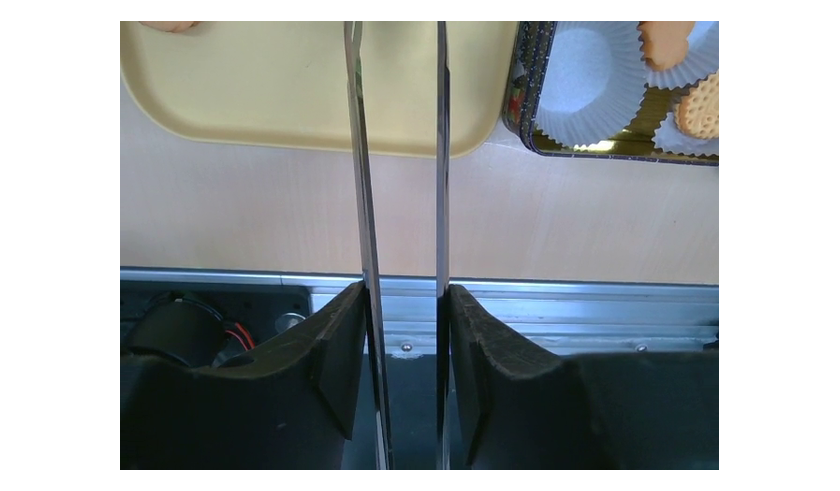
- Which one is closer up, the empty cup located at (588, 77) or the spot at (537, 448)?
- the spot at (537, 448)
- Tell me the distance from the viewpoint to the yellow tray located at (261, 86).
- 22.2 cm
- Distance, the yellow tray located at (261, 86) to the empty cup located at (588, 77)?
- 20.1 cm
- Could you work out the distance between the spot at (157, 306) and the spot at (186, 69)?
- 17.5 cm
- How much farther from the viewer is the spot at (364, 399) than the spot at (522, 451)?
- 33.7 cm
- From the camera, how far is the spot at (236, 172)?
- 25.1 cm
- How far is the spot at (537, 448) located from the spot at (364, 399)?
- 37.7 cm
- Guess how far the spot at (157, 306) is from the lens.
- 27.8 cm
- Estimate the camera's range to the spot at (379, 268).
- 30.3 cm
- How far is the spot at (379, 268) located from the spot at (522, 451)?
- 25.7 cm
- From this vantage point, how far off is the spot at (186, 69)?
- 21.4 cm
